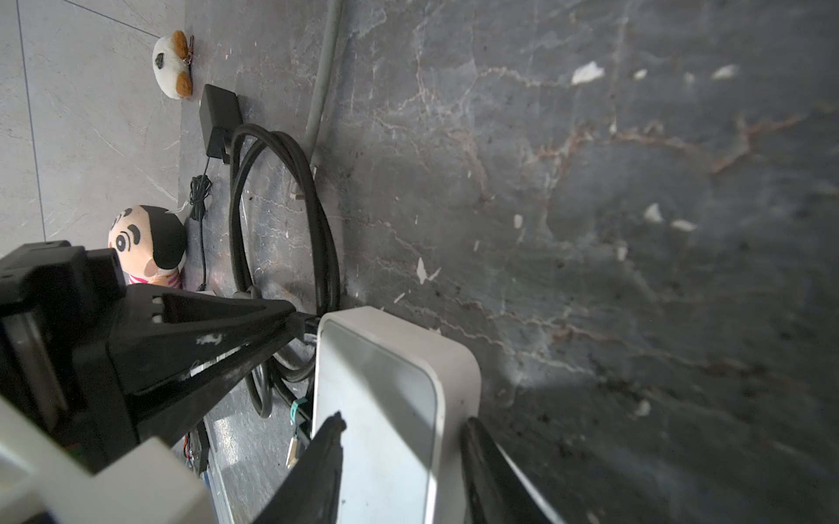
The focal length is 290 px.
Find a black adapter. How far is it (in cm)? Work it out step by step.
Pixel: (220, 113)
Endpoints: (206, 154), (228, 90)
Apparent size = √((228 − 206)² + (154 − 90)²) = 68 px
Actual size ≈ 5.9 cm
Distance from the camera = focal length × actual size / apparent size = 290 × 5.9 / 68 = 25.2 cm
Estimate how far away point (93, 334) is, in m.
0.109
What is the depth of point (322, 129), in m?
0.169
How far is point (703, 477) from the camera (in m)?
0.063
